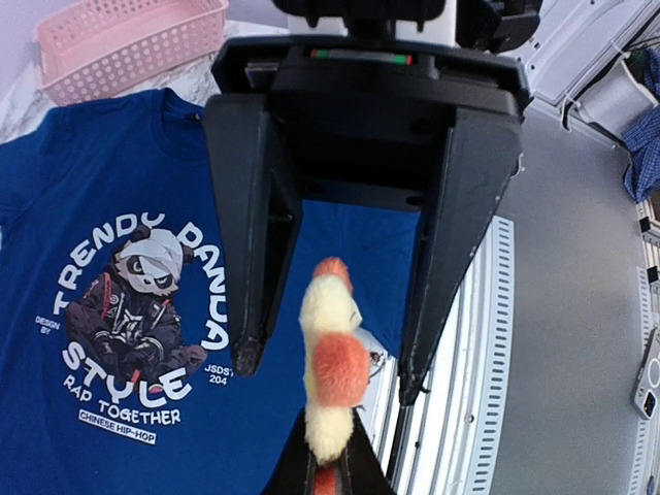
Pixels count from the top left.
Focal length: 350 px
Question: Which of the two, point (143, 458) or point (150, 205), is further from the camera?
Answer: Point (150, 205) is more distant.

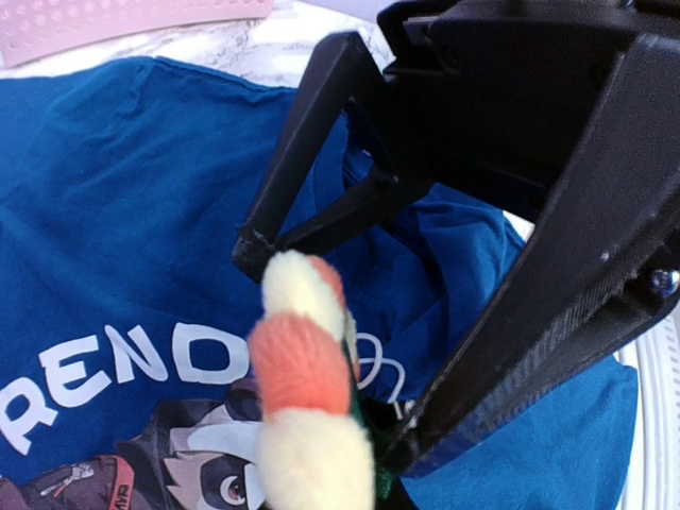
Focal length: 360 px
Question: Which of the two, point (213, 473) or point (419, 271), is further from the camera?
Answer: Point (419, 271) is more distant.

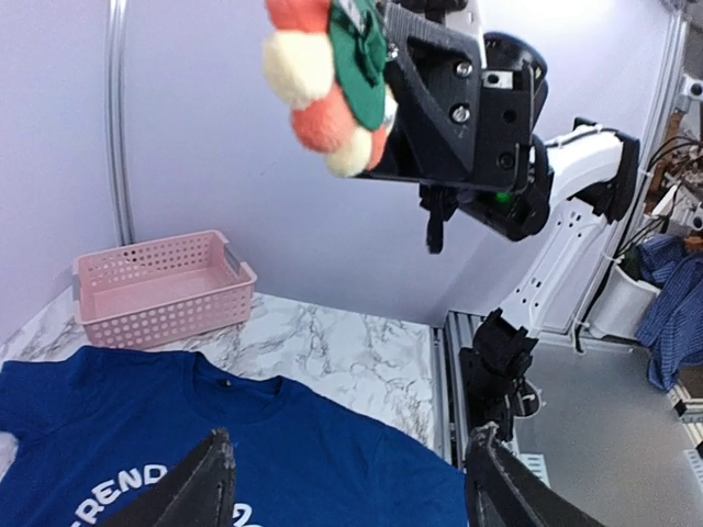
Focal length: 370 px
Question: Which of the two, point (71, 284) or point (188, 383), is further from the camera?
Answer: Point (71, 284) is more distant.

